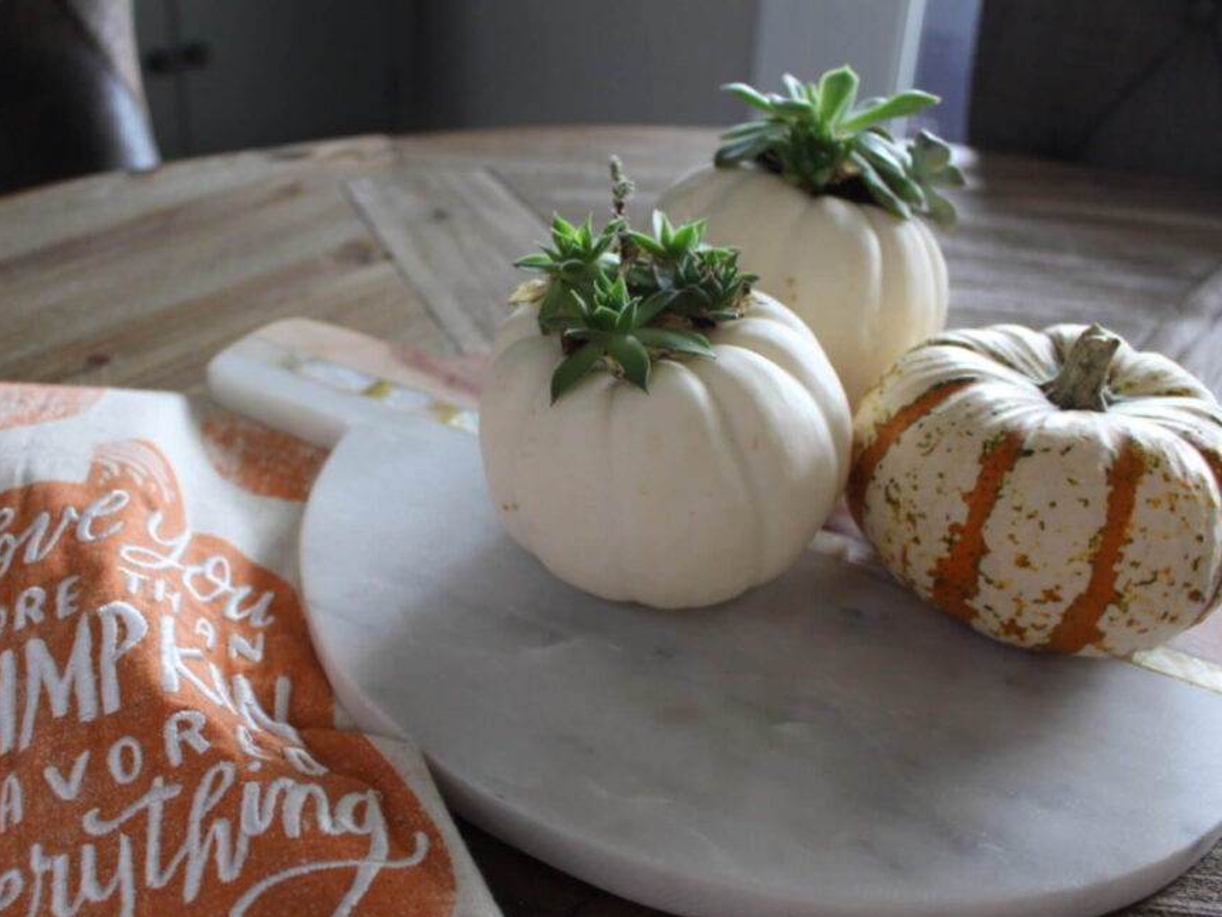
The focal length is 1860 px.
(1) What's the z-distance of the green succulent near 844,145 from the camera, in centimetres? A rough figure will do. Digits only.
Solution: 59
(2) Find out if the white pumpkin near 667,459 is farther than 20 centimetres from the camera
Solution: yes
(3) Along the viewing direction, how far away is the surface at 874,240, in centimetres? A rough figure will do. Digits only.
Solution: 59
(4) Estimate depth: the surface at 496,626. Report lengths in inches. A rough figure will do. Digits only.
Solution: 22
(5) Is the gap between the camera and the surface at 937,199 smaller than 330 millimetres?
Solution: no
